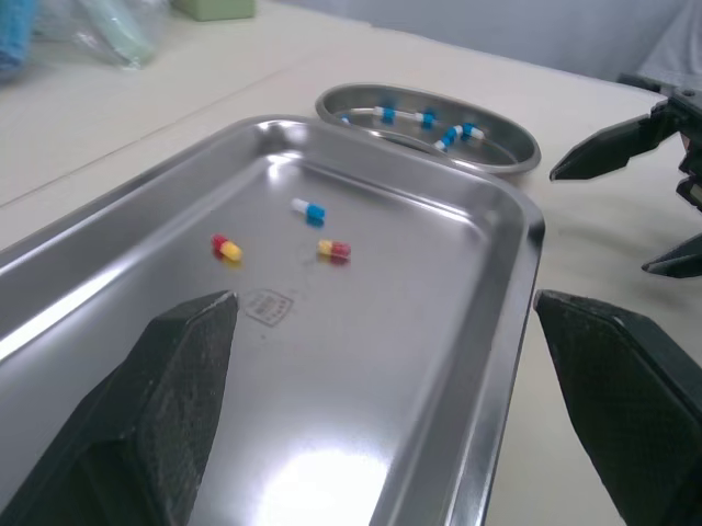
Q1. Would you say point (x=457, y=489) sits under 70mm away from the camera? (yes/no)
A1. No.

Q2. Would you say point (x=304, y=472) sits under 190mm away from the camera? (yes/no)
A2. Yes.

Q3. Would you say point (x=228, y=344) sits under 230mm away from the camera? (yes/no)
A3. Yes.

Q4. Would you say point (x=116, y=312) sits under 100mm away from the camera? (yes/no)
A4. No.

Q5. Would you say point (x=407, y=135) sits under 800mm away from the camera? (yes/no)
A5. Yes.

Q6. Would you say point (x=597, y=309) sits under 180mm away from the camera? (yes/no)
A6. Yes.

